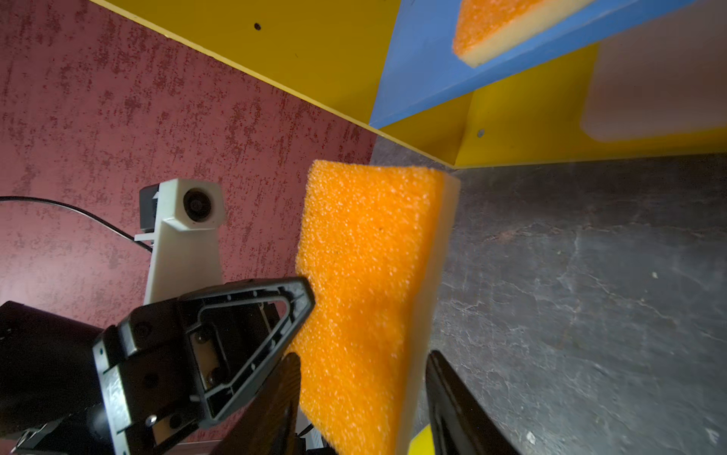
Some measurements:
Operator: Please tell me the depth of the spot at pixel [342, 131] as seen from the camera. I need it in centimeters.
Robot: 64.6
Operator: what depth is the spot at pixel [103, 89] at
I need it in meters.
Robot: 0.461
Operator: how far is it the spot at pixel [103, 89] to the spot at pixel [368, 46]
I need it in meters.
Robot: 0.509
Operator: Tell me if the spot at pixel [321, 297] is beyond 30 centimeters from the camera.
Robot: No.
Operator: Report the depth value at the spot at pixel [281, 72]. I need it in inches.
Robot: 9.6
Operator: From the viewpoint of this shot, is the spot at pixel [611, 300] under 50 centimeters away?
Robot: Yes.
